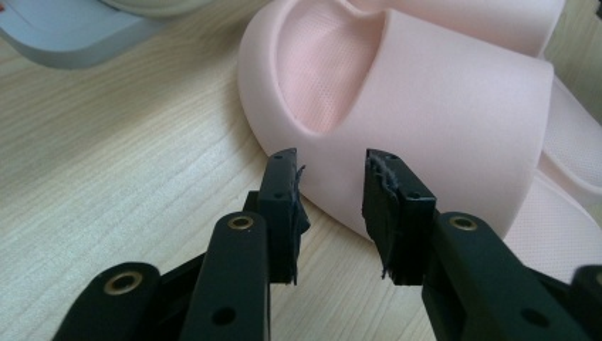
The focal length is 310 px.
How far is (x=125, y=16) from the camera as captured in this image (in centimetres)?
14.8

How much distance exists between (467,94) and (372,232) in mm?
77

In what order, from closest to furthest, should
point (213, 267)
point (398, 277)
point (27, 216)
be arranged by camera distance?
point (213, 267) < point (398, 277) < point (27, 216)

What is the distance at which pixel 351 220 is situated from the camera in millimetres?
151

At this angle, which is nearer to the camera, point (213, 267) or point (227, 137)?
point (213, 267)

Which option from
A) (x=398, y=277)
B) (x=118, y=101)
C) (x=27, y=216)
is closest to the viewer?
(x=398, y=277)

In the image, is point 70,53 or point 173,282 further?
point 70,53

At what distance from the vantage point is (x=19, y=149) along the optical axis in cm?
12.4

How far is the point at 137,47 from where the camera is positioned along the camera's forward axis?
0.515ft

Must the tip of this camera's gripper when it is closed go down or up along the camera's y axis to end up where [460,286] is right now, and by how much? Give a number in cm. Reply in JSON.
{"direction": "down", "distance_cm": 1.6}

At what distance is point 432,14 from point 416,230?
147 mm

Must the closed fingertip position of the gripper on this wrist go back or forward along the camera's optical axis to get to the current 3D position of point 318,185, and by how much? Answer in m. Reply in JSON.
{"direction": "forward", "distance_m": 0.031}

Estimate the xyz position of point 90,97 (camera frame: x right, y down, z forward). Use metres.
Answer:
(-0.096, -0.033, 0.140)

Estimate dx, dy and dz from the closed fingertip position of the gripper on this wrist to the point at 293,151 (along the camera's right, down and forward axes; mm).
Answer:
(-13, -13, -6)

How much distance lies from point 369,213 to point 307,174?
0.049 meters

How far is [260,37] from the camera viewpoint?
0.465 feet

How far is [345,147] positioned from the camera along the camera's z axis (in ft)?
0.429

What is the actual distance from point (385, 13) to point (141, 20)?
122mm

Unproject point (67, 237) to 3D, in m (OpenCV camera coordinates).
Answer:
(-0.091, 0.027, 0.119)

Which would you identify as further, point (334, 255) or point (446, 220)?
point (334, 255)

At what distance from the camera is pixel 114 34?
0.472 ft

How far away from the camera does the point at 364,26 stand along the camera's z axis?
0.538 ft

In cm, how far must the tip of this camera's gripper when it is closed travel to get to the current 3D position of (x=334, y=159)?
2.5

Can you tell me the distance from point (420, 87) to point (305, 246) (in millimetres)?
90

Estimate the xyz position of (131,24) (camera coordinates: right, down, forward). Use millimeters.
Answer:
(-82, -70, 148)

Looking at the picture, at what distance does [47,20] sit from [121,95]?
42 mm

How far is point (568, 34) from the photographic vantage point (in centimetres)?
33.7
